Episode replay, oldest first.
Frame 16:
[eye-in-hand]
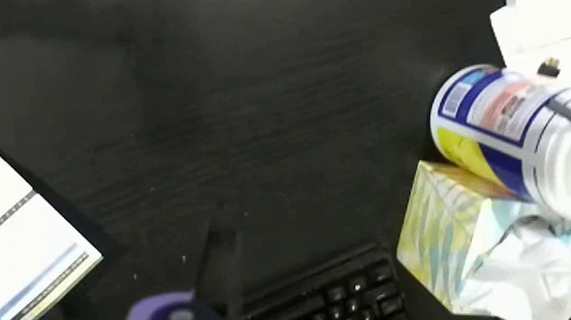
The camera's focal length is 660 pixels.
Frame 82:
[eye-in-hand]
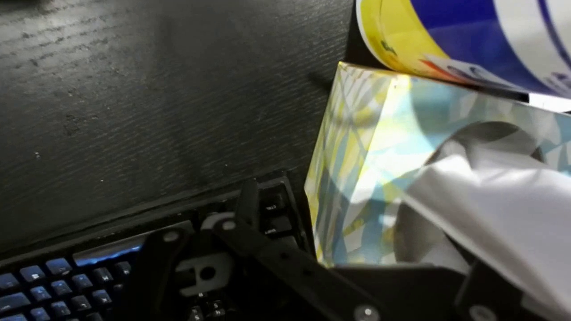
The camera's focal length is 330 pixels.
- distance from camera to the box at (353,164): 165 millimetres
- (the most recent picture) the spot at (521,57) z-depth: 98 millimetres
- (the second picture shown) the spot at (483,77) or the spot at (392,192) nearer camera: the spot at (483,77)
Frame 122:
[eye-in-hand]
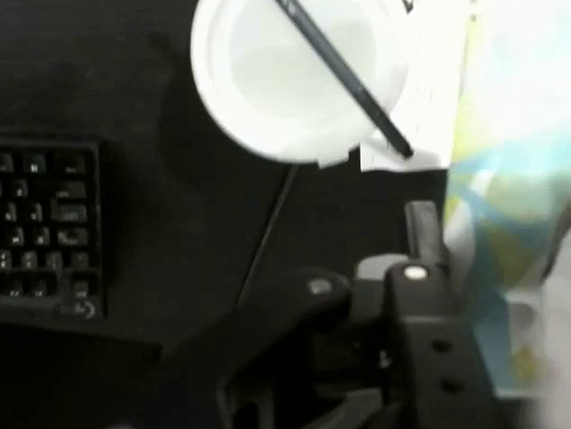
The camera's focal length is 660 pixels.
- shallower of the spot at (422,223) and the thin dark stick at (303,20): the spot at (422,223)
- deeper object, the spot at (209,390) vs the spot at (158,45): the spot at (158,45)
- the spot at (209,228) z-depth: 571 millimetres
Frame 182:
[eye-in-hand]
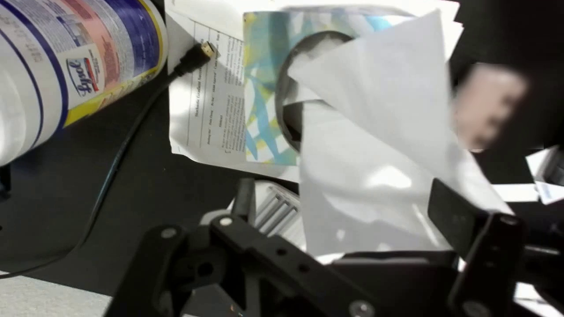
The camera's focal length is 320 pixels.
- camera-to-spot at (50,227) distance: 519 millimetres
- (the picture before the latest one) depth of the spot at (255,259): 585 millimetres
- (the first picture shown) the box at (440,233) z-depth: 623 millimetres
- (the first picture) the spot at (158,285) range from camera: 638 millimetres
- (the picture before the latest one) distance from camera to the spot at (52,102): 521 millimetres
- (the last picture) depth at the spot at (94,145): 430 millimetres
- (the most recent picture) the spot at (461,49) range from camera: 335 millimetres
